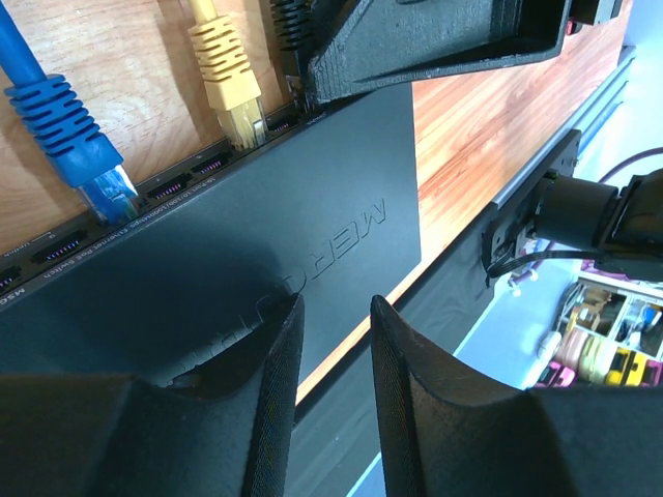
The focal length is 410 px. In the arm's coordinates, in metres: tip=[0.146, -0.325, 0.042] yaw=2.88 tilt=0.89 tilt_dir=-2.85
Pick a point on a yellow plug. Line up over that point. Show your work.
Yellow plug: at (231, 83)
Spot straight below the gripper: (312, 294)
Error right in the image: about -0.024 m
Error up in the image: about 0.077 m
Image right, in the arm's axes = (cos(yaw), sin(yaw)) = (cos(2.88), sin(2.88)) = (-0.966, 0.259)
Image up, in the arm's axes = (-sin(yaw), cos(yaw)) = (-0.259, -0.966)
Move = error right * image right + error up * image up = -0.024 * (-0.966, 0.259) + 0.077 * (-0.259, -0.966) = (0.003, -0.081) m
Target = tip + move = (0.146, -0.325) + (0.003, -0.081) = (0.149, -0.406) m
Length of the move = sqrt(0.003^2 + (-0.081)^2) = 0.081 m
Lined up already (within 0.02 m)? 0.081 >= 0.02, so no
